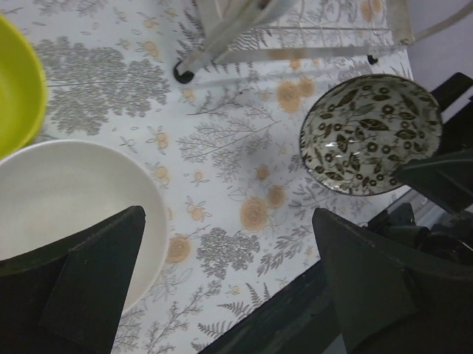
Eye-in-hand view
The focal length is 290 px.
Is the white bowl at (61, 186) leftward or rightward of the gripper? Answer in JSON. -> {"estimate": "left"}
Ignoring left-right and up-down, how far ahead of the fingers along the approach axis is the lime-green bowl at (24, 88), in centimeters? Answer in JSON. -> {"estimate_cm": 9.1}
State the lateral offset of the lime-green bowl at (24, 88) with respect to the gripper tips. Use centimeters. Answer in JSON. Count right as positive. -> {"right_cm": -14.1}
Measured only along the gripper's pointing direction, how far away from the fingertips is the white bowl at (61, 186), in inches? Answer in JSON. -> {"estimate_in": 2.7}
